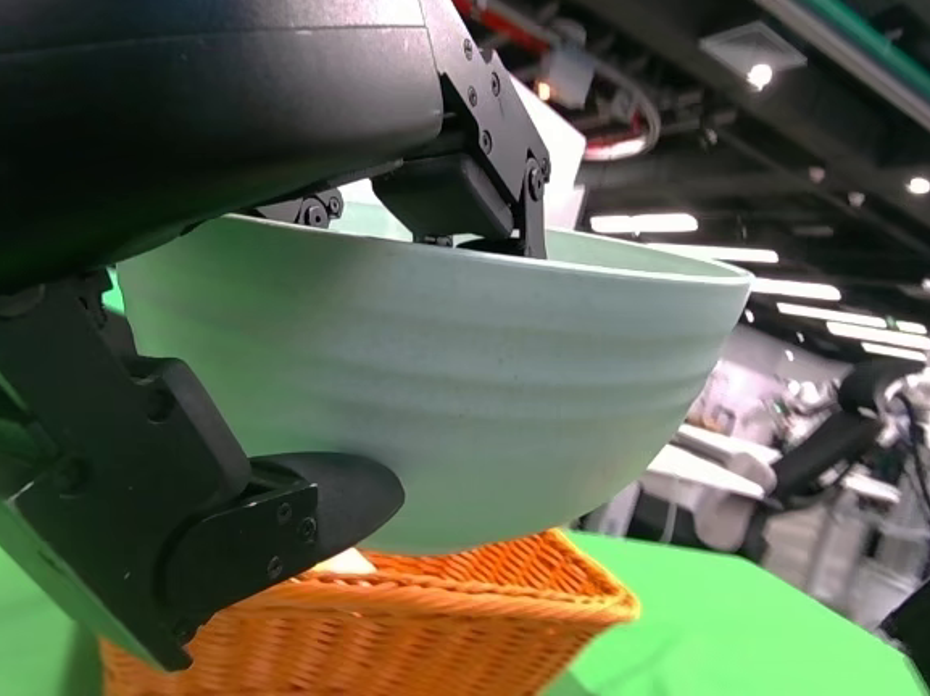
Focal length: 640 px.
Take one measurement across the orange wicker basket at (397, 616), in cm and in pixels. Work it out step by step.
Physical size ≈ 26.1 cm
Edges: (104, 668), (636, 601)
Size in pixels = √((636 − 104)² + (668 − 601)²) = 536 px
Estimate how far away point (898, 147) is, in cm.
422.6
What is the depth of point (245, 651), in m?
0.258
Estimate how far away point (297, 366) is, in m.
0.107
